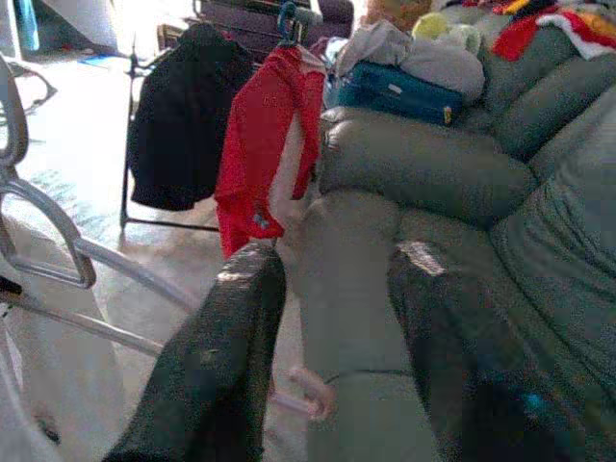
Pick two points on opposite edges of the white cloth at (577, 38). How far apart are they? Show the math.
Actual span ≈ 19.0 cm
Opposite edges: (542, 16), (601, 54)
Apparent span = √((601 − 542)² + (54 − 16)²) = 70 px
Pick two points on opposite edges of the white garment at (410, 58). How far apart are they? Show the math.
Actual span ≈ 41.8 cm
Opposite edges: (348, 45), (483, 74)
Apparent span = √((483 − 348)² + (74 − 45)²) = 138 px
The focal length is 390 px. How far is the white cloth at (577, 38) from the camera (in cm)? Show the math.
Depth = focal length × actual span ÷ apparent span = 390 × 19.0 ÷ 70 = 105.9 cm
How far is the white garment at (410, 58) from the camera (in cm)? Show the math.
Depth = focal length × actual span ÷ apparent span = 390 × 41.8 ÷ 138 = 118.1 cm
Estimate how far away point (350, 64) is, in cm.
112.7
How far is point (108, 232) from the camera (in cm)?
129.9
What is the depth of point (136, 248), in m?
1.26
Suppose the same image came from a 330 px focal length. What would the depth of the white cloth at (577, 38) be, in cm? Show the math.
Depth = focal length × actual span ÷ apparent span = 330 × 19.0 ÷ 70 = 89.6 cm
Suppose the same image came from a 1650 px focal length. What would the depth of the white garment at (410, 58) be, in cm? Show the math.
Depth = focal length × actual span ÷ apparent span = 1650 × 41.8 ÷ 138 = 499.8 cm
